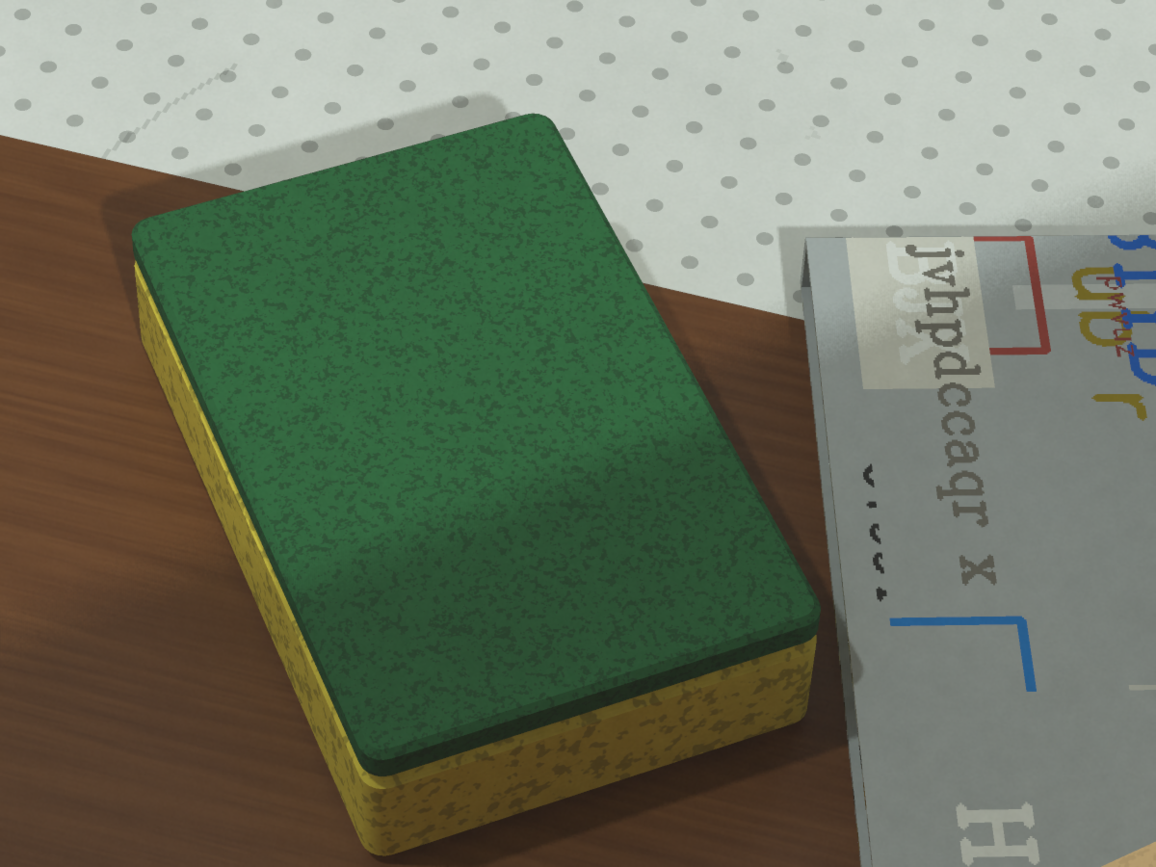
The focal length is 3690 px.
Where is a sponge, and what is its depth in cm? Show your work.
Pixel: (470, 481)
Edges: (242, 570), (692, 373)
Size in pixels = √((692 - 242)² + (570 - 373)²) = 491 px
Actual size ≈ 7.1 cm
Depth = focal length · actual size / size in pixels = 3690 · 7.1 / 491 = 53.4 cm
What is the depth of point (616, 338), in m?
0.54
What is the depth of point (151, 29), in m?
0.61
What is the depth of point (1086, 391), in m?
0.55
